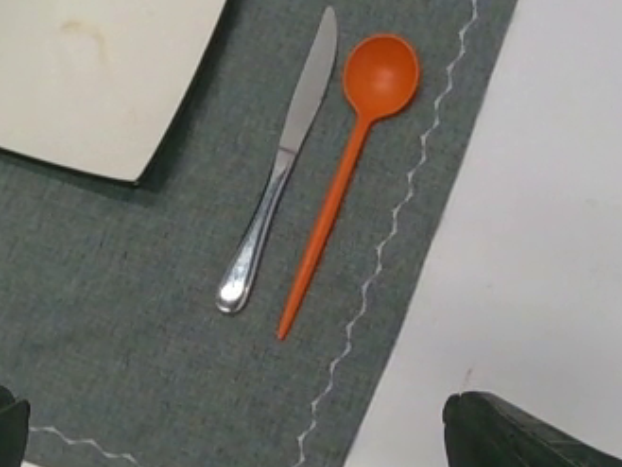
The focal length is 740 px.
So how far away from us is the spot at (575,418) in this picture? Give it in mm. Leave out the unit. Answer: 379
Tell me the distance from the viewpoint to the spot at (191,21). Give it in mm. Leave out the unit. Answer: 435
I'd like the distance from the camera to the spot at (163,195). Give it in mm. Leave out the unit. Answer: 420
how far is it the spot at (396,256) to the spot at (575,418)
Give it in mm. Leave out the unit. Answer: 122
Check whether the distance from the camera to the spot at (396,256) exceeds 200 millimeters. True or false? Answer: true
Estimate how far from the lens the spot at (458,216) is. Give it in mm. Leave out the unit. Answer: 412
